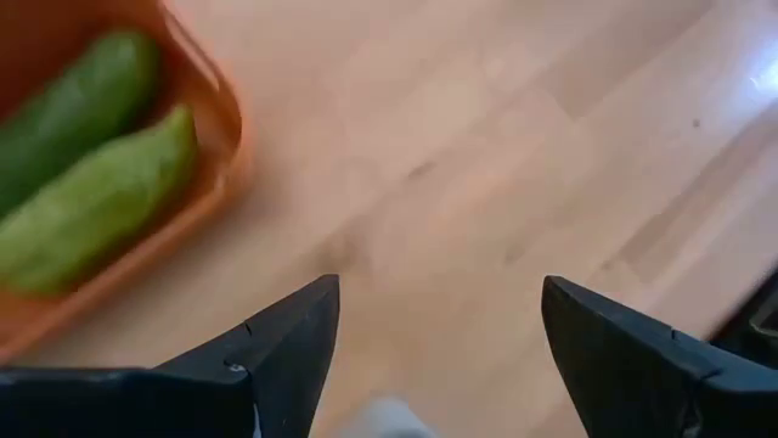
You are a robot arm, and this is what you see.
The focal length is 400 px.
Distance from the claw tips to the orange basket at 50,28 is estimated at 278 mm.
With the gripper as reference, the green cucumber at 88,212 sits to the left.
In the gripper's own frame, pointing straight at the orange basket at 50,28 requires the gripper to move up.
